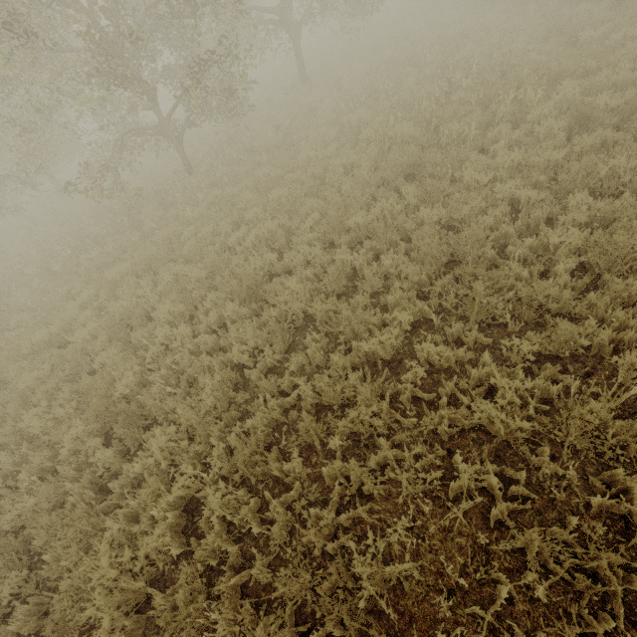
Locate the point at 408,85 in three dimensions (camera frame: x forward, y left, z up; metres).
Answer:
(10.76, -3.04, 7.88)

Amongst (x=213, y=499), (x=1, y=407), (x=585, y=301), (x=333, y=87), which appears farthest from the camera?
(x=333, y=87)

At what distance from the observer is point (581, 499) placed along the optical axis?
120 inches

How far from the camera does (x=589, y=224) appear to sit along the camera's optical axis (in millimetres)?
4895

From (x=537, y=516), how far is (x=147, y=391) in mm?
5881

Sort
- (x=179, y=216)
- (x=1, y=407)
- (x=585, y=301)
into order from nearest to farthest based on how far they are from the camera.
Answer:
(x=585, y=301)
(x=1, y=407)
(x=179, y=216)

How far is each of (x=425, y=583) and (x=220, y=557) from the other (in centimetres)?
231

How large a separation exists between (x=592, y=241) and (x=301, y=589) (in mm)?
5652

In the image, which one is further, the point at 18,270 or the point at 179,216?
the point at 18,270

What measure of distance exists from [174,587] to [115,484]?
184cm

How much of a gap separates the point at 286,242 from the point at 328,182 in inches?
94.3

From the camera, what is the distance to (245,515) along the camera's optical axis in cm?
378

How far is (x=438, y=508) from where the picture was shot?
3373 millimetres

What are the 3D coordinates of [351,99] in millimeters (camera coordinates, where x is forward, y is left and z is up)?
(11242, -1177, 7747)

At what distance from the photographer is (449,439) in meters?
3.77

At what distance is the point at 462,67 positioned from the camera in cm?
1062

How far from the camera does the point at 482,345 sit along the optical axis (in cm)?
440

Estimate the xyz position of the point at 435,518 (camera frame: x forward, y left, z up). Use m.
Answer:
(3.33, -1.22, -2.08)

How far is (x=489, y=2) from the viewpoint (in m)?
15.3

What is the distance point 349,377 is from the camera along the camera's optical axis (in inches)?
173

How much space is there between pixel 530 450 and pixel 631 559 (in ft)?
3.39

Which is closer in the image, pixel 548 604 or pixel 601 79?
pixel 548 604
